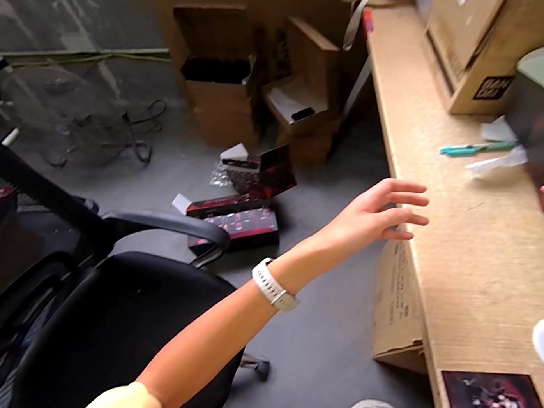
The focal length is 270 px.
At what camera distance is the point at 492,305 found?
0.37m

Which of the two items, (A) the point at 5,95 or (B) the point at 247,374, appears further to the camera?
(A) the point at 5,95

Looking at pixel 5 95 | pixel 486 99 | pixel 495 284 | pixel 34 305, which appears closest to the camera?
pixel 495 284

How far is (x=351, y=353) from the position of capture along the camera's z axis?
1002 millimetres

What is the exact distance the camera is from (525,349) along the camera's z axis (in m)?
0.34

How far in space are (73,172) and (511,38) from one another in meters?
1.68

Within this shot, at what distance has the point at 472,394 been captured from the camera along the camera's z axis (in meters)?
0.32

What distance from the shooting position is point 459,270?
397 millimetres

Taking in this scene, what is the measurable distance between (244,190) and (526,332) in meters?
1.09

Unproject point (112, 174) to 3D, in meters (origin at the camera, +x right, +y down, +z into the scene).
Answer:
(-0.853, -0.155, 1.417)

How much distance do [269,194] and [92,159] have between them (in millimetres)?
982

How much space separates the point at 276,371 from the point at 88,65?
5.815ft

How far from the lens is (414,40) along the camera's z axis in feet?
2.33

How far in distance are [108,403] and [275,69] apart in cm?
147.1

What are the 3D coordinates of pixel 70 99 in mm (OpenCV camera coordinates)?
(-913, -475, 1205)

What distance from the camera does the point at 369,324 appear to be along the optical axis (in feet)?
3.42

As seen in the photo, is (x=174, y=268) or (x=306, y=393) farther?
(x=306, y=393)

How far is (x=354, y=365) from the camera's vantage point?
0.98 m

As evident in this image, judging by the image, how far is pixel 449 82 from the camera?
54.9cm

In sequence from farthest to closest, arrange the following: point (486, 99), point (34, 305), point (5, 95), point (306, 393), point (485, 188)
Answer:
point (5, 95), point (306, 393), point (34, 305), point (486, 99), point (485, 188)

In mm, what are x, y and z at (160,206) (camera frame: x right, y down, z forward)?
(-572, 11, 1366)

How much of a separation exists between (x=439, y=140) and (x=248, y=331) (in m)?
0.50

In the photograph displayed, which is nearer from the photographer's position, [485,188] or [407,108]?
[485,188]
